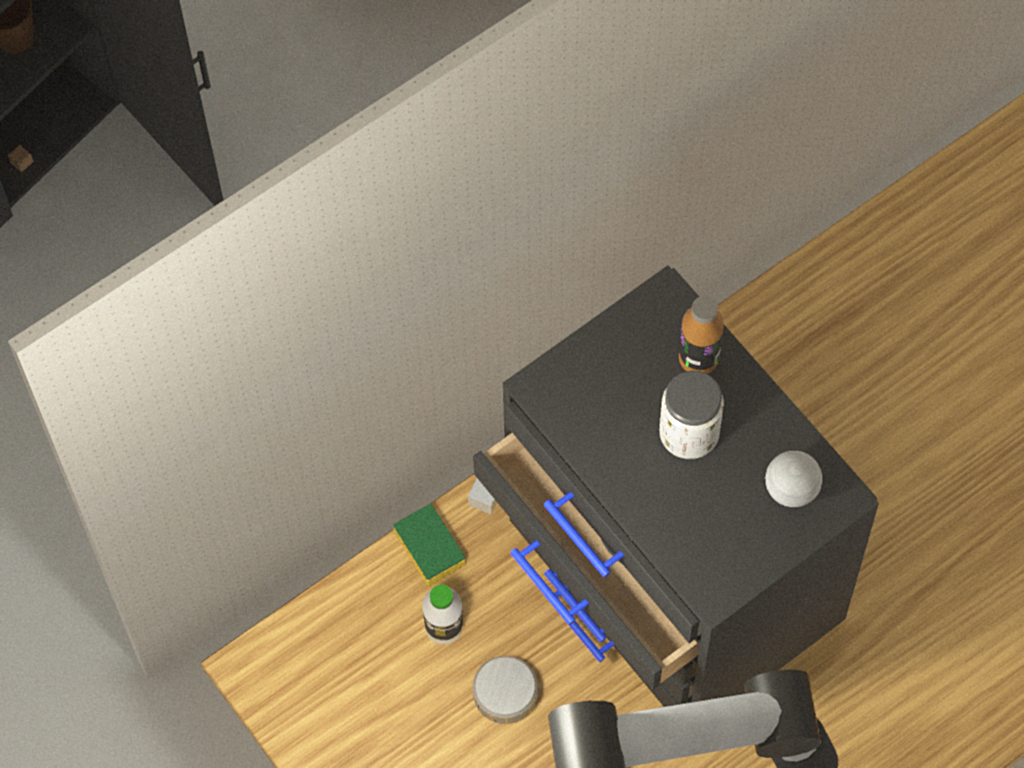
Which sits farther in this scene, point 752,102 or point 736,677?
point 752,102

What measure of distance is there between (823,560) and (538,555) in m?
0.506

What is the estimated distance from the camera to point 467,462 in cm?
478.0

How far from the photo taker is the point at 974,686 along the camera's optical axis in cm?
386.2

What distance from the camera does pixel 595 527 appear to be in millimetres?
3570

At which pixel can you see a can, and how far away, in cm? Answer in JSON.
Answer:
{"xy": [505, 689], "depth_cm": 383.0}

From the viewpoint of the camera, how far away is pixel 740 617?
11.473 feet

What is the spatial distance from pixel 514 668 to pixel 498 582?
13.8 centimetres

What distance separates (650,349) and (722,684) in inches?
17.74

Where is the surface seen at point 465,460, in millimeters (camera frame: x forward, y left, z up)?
(4781, 76, -124)

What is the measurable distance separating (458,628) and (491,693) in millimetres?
99

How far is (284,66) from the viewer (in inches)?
199.85

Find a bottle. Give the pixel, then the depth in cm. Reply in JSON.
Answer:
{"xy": [701, 336], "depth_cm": 348.2}

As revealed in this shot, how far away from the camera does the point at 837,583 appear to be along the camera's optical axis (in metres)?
3.699

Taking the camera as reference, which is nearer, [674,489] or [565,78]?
[674,489]

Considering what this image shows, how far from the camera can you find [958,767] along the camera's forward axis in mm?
3818

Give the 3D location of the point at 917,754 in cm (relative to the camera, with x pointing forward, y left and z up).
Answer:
(382.6, -52.8, -48.2)

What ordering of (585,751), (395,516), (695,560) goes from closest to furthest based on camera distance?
(585,751) < (695,560) < (395,516)

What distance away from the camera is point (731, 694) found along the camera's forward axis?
379.8 cm
